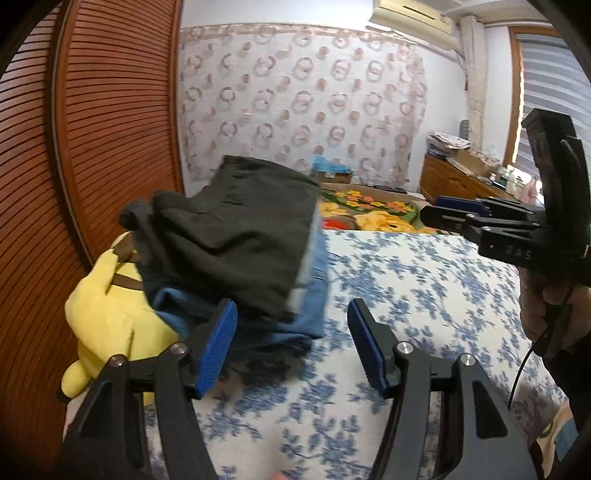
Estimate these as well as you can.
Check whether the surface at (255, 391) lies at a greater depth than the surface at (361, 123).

no

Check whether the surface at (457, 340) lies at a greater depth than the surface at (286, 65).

no

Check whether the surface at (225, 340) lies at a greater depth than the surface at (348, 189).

no

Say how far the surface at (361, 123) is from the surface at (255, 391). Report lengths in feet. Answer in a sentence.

In the real scene, the surface at (361, 123) and the surface at (255, 391) are separated by 7.0 ft, point to point.

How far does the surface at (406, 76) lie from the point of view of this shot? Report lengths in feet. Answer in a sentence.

The camera is separated from the surface at (406, 76) by 4.8 ft.

